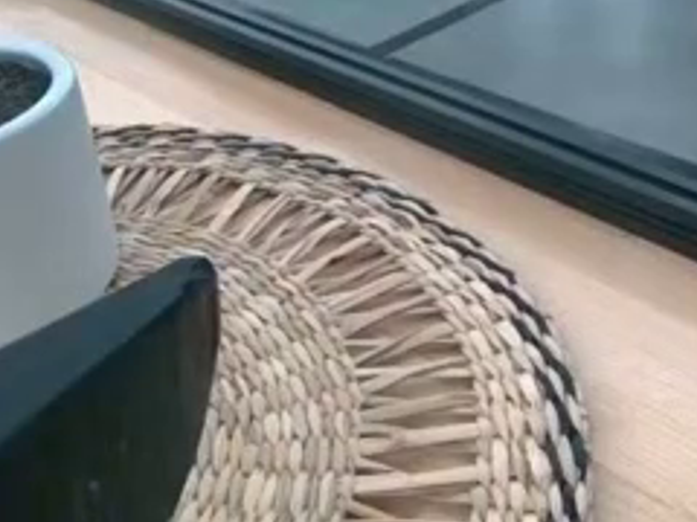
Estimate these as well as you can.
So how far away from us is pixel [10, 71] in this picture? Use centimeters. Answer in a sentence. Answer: The camera is separated from pixel [10, 71] by 33.8 centimeters.
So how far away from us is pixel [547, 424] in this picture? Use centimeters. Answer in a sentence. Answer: The camera is separated from pixel [547, 424] by 27.4 centimeters.
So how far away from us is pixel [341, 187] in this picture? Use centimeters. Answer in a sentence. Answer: The camera is separated from pixel [341, 187] by 38.7 centimeters.
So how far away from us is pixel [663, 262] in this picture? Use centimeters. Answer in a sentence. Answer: The camera is separated from pixel [663, 262] by 33.7 centimeters.
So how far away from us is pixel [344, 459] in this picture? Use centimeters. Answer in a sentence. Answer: The camera is separated from pixel [344, 459] by 27.6 centimeters.
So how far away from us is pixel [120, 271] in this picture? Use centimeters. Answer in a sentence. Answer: The camera is separated from pixel [120, 271] by 36.2 centimeters.
